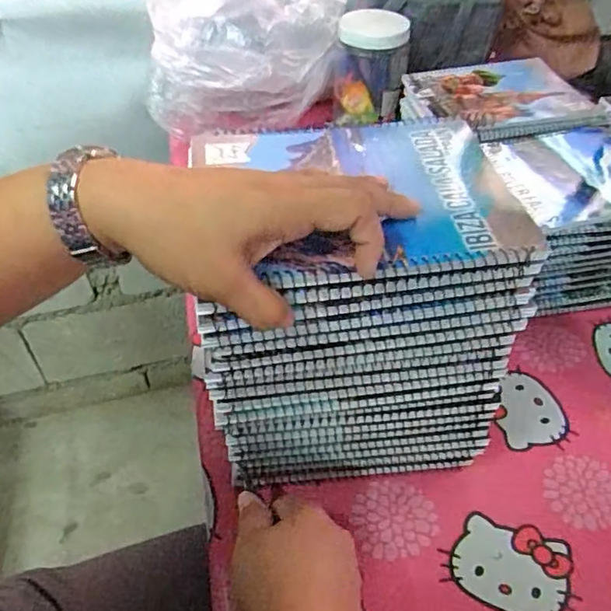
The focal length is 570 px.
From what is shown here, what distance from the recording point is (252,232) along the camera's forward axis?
10.64 inches

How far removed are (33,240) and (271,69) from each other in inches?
19.22

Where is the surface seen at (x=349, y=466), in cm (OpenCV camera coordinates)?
(3.5, 12.8, 45.1)

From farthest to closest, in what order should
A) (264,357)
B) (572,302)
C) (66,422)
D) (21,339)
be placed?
1. (66,422)
2. (21,339)
3. (572,302)
4. (264,357)

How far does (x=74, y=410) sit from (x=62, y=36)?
814 mm

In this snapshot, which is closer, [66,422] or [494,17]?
[494,17]

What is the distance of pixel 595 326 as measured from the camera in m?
0.576

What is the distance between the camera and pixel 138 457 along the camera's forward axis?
1257 mm

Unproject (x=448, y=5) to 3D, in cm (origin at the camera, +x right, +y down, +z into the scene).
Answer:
(19.9, -41.9, 79.0)

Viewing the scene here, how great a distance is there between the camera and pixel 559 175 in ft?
1.886

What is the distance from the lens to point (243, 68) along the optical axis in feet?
2.232

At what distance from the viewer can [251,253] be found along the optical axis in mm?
274

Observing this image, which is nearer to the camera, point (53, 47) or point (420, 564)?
point (420, 564)

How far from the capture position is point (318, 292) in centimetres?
31.4

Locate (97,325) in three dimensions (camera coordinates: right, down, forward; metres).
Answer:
(-0.438, 0.042, 1.192)

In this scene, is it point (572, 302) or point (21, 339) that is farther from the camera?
point (21, 339)

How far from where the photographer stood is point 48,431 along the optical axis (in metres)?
1.289

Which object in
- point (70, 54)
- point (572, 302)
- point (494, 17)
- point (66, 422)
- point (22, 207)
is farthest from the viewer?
point (66, 422)

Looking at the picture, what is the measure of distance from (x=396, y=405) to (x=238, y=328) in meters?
0.141

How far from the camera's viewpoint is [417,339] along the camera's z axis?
35.2 centimetres

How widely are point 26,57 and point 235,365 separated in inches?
30.25

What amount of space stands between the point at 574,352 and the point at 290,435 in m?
0.315

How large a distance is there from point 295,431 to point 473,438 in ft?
0.467
